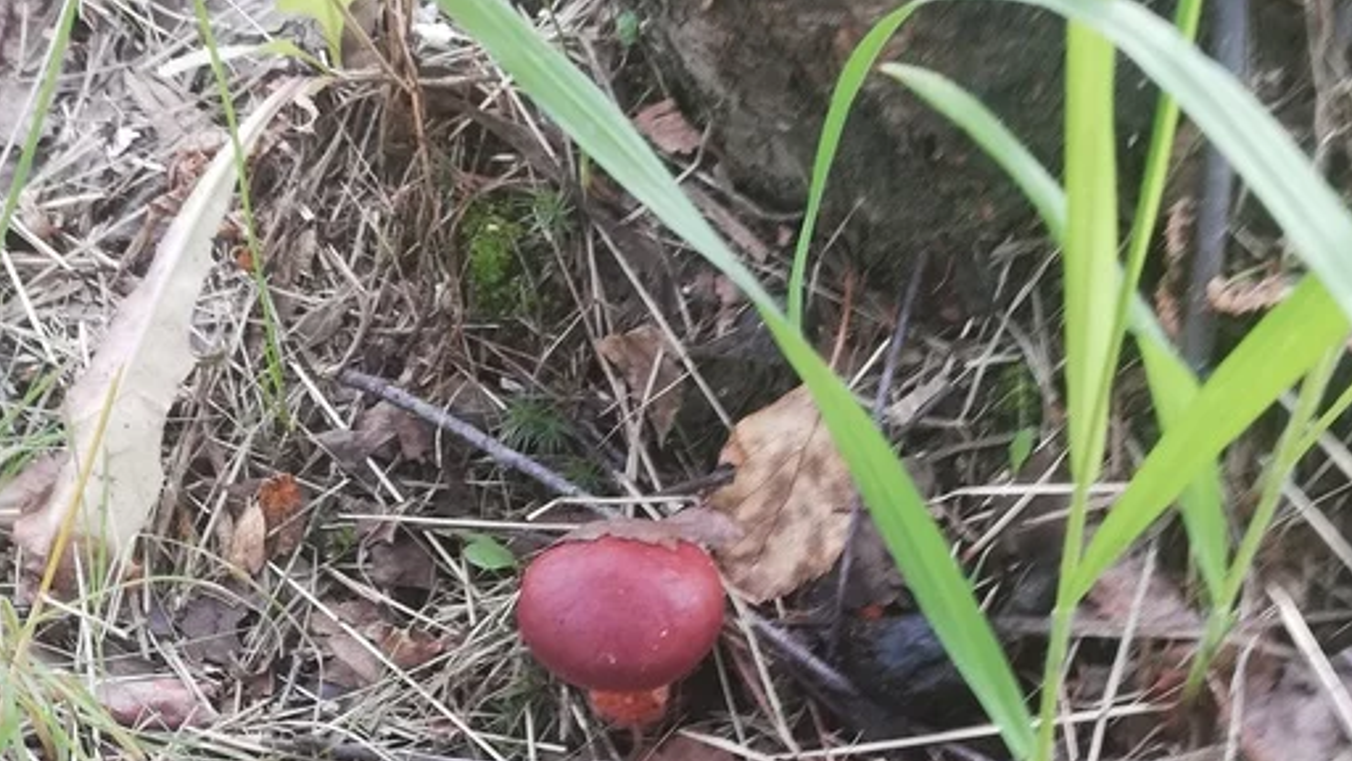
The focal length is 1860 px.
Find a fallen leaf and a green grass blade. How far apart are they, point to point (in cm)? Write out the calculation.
Fallen leaf: at (135, 381), depth ≈ 45.1 cm
Green grass blade: at (788, 334), depth ≈ 28.9 cm
Offset in the image plane ≈ 15.5 cm
Depth offset = 45.1 − 28.9 = 16.2 cm
Distance = √(offset in the image plane² + depth offset²) = √(15.5² + 16.2²) = 22.4 cm
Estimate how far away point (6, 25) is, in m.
0.571
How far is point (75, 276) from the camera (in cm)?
51.3
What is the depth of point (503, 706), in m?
0.438
